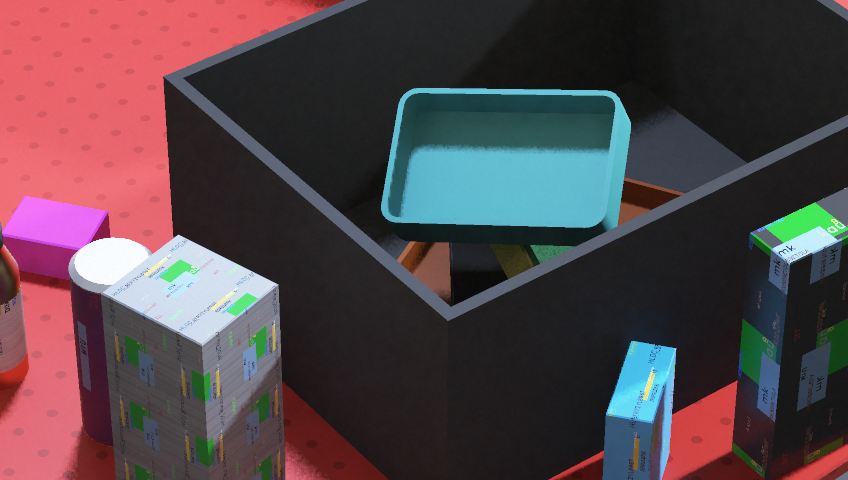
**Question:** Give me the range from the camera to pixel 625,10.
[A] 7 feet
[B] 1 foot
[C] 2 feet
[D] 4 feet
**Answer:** [A]

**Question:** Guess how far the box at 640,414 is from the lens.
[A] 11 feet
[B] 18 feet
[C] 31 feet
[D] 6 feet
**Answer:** [D]

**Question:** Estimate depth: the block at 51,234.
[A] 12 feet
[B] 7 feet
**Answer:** [B]

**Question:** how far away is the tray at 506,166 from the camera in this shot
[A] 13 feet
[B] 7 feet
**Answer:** [B]

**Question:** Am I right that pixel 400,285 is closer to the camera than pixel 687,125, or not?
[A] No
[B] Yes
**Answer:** [B]

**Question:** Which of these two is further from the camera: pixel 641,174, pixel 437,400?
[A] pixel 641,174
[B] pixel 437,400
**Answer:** [A]

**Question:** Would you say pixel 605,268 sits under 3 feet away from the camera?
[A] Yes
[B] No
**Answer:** [B]

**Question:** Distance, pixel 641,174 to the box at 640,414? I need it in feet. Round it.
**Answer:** 1 foot

